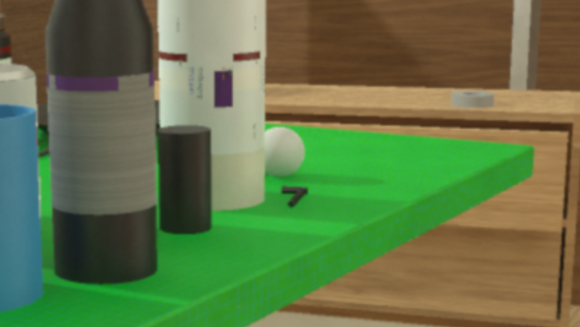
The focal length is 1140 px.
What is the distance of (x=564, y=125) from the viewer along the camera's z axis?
6.615 ft

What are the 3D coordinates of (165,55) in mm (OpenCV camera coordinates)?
(-87, -76, 802)

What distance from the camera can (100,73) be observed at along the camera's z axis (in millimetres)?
602

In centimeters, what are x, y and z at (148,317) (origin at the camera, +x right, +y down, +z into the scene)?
(-7.1, 7.8, 56.9)

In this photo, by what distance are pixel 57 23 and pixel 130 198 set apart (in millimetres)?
103

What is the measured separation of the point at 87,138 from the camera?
1.995 ft

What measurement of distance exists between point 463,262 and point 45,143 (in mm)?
991

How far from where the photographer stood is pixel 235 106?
0.80 m

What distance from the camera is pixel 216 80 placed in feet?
2.59

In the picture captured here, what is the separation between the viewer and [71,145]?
2.006 ft

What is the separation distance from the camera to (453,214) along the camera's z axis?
0.92 m

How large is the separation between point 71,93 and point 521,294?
55.06 inches

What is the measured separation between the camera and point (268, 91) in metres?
2.12

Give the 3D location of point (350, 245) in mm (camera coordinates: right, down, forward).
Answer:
(39, 54, 756)

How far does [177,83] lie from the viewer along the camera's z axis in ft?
2.61
